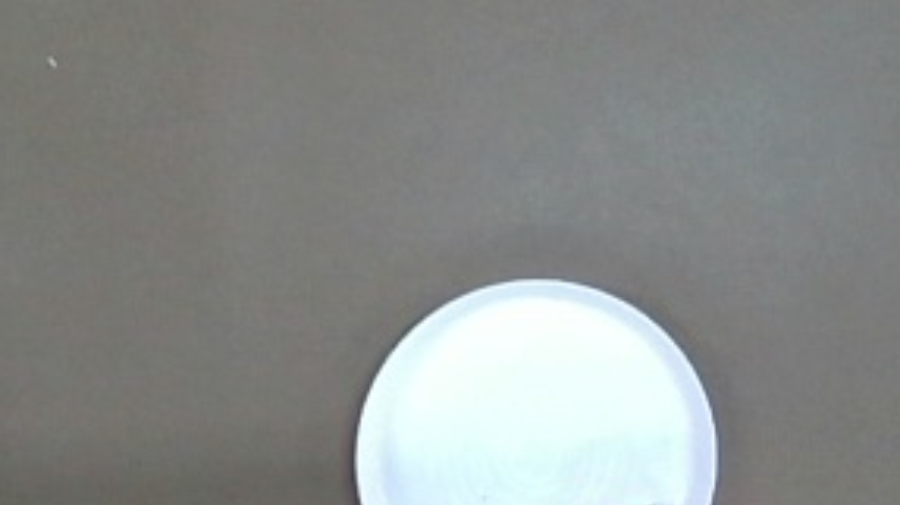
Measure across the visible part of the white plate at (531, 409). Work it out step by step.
True span ≈ 18.4 cm
Edges: (359, 459), (716, 459)
Span in pixels = 716 − 359 = 357 px
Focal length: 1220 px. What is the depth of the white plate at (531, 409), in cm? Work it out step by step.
Distance = focal length × true span / span in pixels = 1220 × 18.4 / 357 = 62.9 cm
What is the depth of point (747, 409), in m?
0.635
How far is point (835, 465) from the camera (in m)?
0.639
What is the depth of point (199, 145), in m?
0.617
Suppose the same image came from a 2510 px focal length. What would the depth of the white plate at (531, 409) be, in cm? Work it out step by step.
Distance = focal length × true span / span in pixels = 2510 × 18.4 / 357 = 129.4 cm
